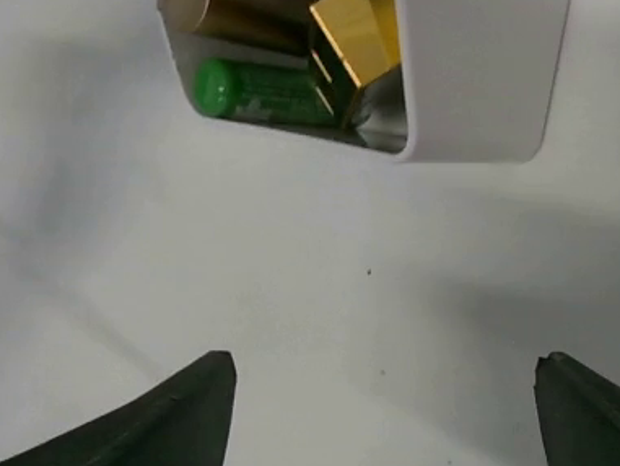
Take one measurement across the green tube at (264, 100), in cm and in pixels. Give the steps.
Real span ≈ 1.9 cm
Opposite edges: (262, 123), (269, 65)
Apparent span = √((269 − 262)² + (123 − 65)²) = 58 px
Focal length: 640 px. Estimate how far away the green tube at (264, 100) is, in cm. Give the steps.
Distance from the camera = focal length × real span / apparent span = 640 × 1.9 / 58 = 21.0 cm
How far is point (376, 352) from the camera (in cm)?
25.9
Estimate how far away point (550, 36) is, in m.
0.19
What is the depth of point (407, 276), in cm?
24.6
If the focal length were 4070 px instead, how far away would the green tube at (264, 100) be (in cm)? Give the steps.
Distance from the camera = focal length × real span / apparent span = 4070 × 1.9 / 58 = 133.3 cm
